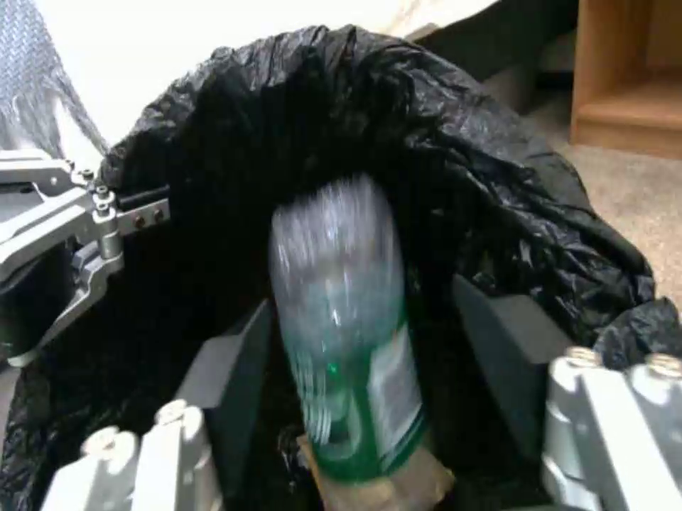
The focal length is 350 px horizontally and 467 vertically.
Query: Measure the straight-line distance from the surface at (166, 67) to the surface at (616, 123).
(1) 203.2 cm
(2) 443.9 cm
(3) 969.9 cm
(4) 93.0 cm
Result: (4) 93.0 cm
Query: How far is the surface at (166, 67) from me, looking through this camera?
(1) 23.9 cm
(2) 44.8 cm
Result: (2) 44.8 cm
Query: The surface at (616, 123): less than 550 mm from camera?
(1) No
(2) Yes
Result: (1) No
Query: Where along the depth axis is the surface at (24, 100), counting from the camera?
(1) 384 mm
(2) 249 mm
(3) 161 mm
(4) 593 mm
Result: (1) 384 mm
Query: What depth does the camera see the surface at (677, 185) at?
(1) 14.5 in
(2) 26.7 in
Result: (2) 26.7 in
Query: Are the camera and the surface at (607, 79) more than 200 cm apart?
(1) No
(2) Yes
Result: (1) No
